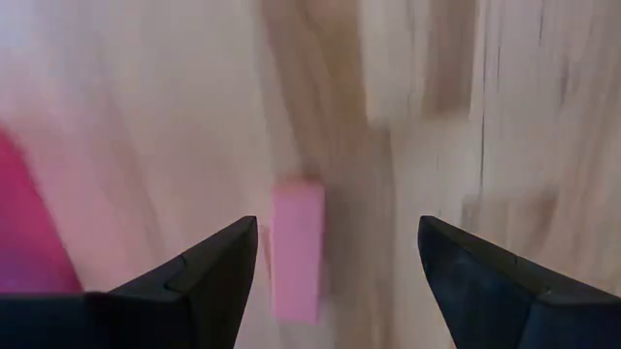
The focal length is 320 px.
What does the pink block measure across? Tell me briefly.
2.3 cm, roughly.

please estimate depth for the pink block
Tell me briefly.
I'd estimate 14.7 cm.

